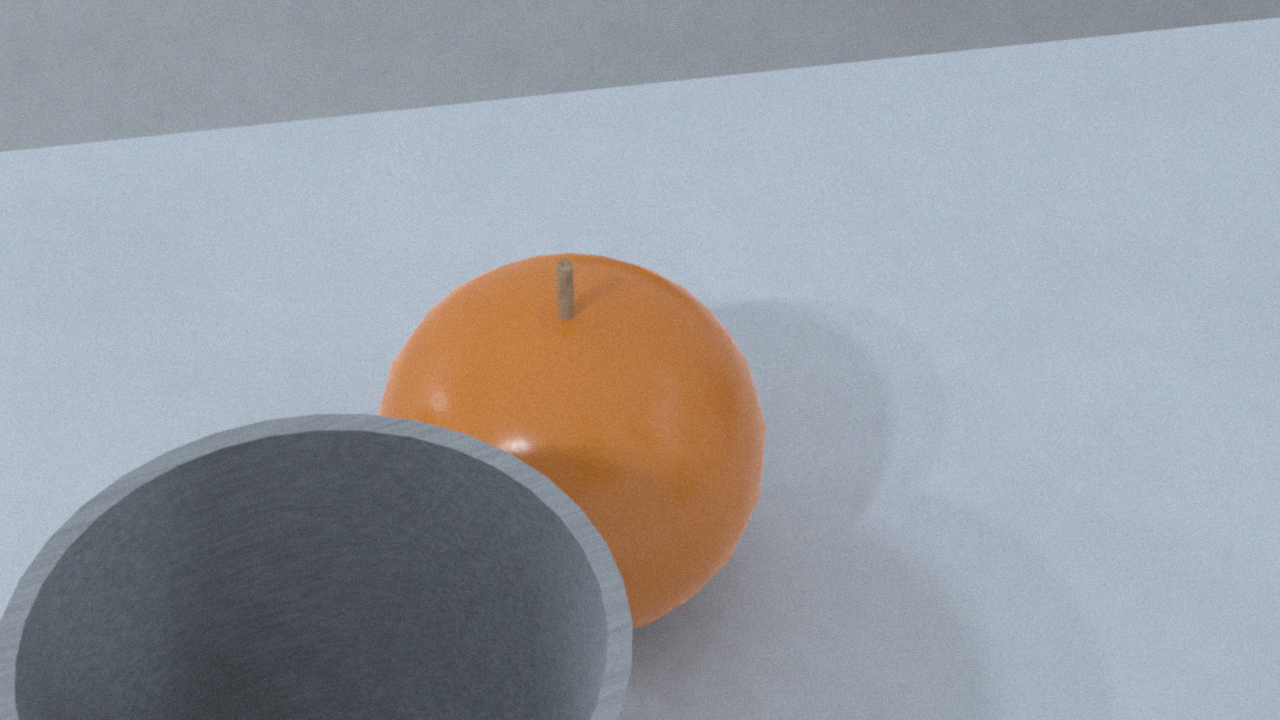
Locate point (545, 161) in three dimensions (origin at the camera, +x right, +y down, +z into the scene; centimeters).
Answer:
(-1.9, -3.9, 49.3)

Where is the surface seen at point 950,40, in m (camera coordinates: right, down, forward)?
(0.192, -0.197, 1.536)

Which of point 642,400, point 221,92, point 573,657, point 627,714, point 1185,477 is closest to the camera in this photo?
point 573,657

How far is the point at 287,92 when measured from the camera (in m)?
1.501

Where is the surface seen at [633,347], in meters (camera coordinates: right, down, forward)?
(-0.001, -0.002, 0.375)

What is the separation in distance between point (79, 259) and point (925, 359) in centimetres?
16.1

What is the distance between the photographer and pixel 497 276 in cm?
39.0

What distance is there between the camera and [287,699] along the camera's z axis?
0.349 meters

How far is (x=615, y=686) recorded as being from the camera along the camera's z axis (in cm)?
29.3

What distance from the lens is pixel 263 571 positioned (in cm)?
33.5

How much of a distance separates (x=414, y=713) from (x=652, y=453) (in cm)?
5.3

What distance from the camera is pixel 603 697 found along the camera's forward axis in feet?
0.958

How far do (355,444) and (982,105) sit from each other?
0.219 m

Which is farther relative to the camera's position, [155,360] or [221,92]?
[221,92]

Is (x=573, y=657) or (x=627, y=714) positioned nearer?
(x=573, y=657)

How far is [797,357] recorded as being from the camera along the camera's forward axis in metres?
0.453

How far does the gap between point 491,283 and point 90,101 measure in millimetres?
1158

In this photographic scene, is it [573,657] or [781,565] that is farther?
[781,565]

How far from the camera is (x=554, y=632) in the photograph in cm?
32.3

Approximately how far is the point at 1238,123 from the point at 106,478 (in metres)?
0.234

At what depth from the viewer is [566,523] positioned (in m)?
0.311

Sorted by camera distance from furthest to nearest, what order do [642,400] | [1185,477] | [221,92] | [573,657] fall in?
1. [221,92]
2. [1185,477]
3. [642,400]
4. [573,657]
